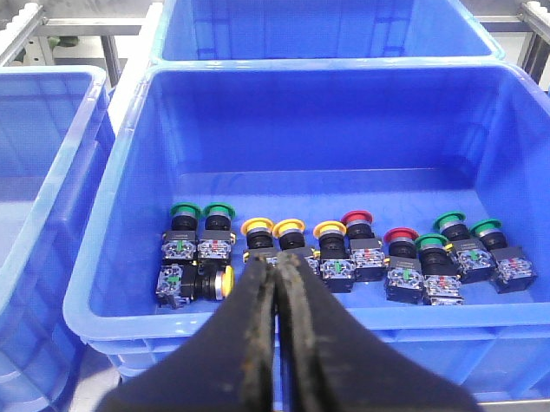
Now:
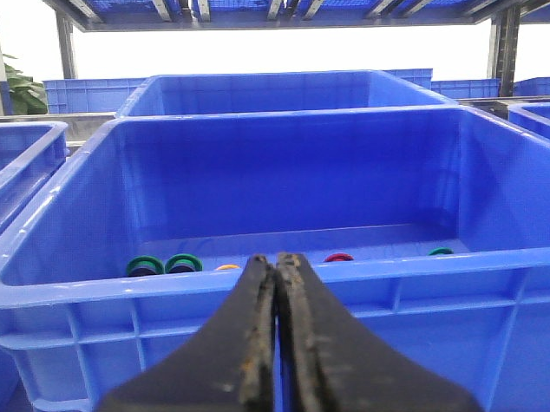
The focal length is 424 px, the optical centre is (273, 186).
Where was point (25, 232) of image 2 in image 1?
[98, 248]
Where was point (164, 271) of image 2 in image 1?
[203, 218]
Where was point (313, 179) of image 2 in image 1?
[343, 128]
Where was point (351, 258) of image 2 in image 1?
[369, 215]
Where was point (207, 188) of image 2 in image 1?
[240, 132]
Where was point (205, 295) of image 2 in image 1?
hidden
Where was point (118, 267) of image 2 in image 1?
[163, 213]
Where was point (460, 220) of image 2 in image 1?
[479, 174]
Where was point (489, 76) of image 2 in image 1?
out of view
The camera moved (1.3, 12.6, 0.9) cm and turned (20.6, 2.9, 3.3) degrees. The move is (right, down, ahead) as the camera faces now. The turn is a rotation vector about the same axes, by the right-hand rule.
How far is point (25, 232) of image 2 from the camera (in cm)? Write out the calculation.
Same point in image 1: (98, 248)
Lens distortion: small
Without the rotation = (98, 248) rotated by (-20.6, -2.9, -3.3) degrees = (55, 437)
Disparity in y = 437 − 232 = 205 px
Pixels from centre = 437 − 186 = 251 px
Depth = (focal length × move down − pixels from centre × move ahead) / disparity = (424 × 12.6 − 251 × 0.9) / 205 = (5342.4 − 225.9) / 205 = 5116.5 / 205 = 25.0 cm
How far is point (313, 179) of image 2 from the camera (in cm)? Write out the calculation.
Same point in image 1: (343, 128)
Lens distortion: small
Without the rotation = (343, 128) rotated by (-20.6, -2.9, -3.3) degrees = (323, 279)
Disparity in y = 279 − 179 = 100 px
Pixels from centre = 279 − 186 = 93 px
Depth = (focal length × move down − pixels from centre × move ahead) / disparity = (424 × 12.6 − 93 × 0.9) / 100 = (5342.4 − 83.7) / 100 = 5258.7 / 100 = 52.6 cm
